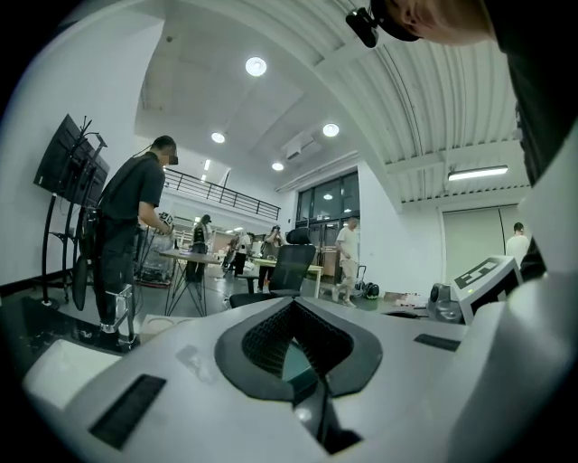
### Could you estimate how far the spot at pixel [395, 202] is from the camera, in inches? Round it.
105 in.

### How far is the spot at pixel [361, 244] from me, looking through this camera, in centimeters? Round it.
378 cm.

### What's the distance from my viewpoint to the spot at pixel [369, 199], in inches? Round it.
150 in.

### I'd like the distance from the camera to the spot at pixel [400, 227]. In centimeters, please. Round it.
309 cm.

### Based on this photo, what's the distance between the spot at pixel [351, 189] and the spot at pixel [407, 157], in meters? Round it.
3.10 m.

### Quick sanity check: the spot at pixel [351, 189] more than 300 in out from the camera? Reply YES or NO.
NO.

